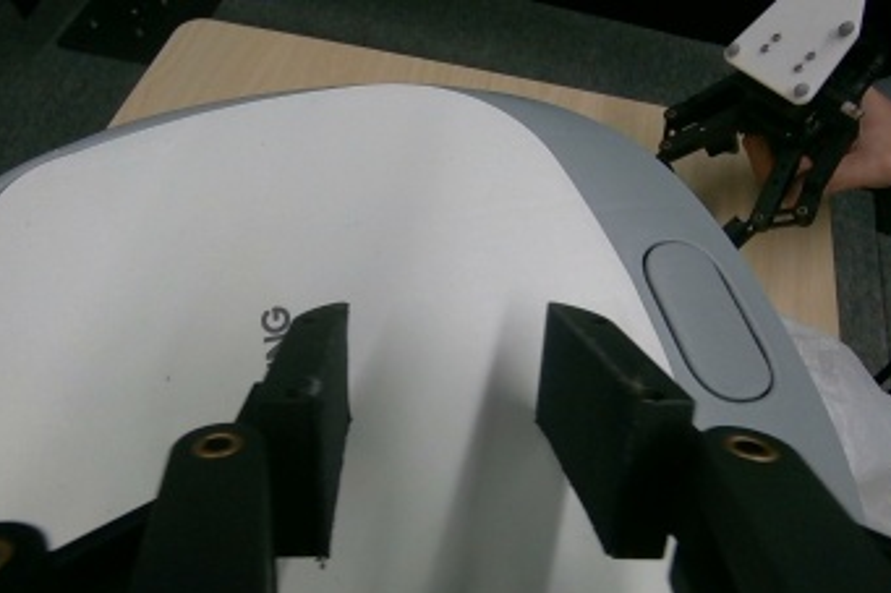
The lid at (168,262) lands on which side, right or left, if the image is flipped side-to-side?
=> right
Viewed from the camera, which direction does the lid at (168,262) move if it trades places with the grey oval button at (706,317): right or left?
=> right
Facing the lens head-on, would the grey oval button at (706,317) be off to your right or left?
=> left
